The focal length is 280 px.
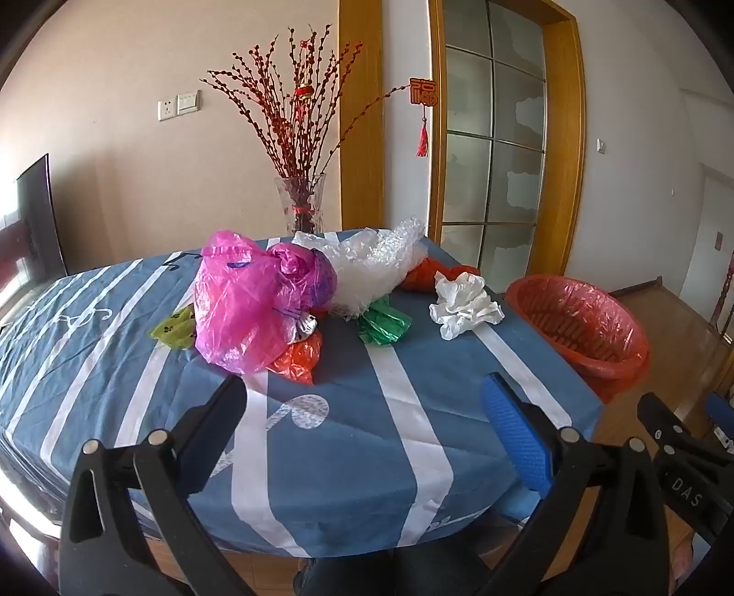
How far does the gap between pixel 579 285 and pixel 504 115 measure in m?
1.291

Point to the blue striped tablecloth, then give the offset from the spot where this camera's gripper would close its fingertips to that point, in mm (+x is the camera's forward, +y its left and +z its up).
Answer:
(321,459), offset (50, 31, -81)

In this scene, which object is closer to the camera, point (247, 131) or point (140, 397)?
point (140, 397)

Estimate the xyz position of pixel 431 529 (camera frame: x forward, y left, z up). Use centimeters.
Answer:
(19.8, -6.4, -22.1)

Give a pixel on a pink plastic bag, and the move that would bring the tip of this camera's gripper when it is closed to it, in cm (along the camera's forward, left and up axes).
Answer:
(243, 298), offset (10.4, 10.7, 3.6)

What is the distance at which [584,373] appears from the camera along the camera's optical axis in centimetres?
26.6

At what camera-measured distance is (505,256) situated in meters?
1.654

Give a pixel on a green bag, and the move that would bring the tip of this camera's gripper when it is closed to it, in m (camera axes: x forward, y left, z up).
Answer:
(383, 323), offset (0.169, -0.020, 0.009)

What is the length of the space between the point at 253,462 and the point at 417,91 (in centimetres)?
63.2

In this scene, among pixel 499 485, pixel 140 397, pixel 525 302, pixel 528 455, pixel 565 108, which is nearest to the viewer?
pixel 528 455

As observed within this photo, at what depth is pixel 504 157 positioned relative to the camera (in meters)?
1.318

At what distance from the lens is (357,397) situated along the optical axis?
0.768ft

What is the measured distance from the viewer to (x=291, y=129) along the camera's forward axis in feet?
1.756

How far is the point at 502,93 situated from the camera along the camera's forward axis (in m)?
1.112

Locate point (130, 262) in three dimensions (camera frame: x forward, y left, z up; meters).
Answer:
(0.548, 0.618, 0.097)

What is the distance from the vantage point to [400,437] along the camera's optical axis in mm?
198

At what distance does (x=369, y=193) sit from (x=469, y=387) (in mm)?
879

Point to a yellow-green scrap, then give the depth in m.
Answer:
(175, 328), 0.293 m

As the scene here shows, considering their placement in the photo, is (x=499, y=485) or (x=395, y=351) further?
(x=395, y=351)

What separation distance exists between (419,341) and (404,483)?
16.4 centimetres

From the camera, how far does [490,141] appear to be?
1255 millimetres

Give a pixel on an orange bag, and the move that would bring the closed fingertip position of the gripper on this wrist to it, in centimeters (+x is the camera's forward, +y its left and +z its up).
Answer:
[298, 355], offset (12.3, 6.1, -1.7)
